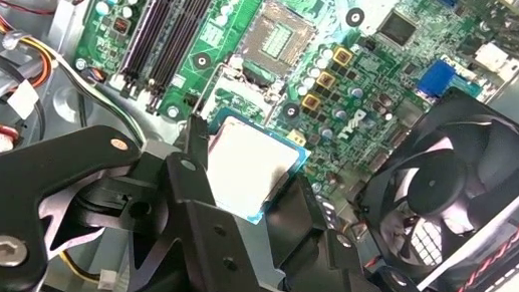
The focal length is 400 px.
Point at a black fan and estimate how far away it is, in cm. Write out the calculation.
Pixel: (463, 164)
Endpoints: (379, 247), (507, 119)
Size in pixels = √((507 - 379)² + (247 - 119)²) = 181 px
Physical size ≈ 9.3 cm
Depth = focal length · physical size / size in pixels = 400 · 9.3 / 181 = 20.6 cm
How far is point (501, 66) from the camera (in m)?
0.250
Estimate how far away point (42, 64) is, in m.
0.258
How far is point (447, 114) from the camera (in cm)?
23.0
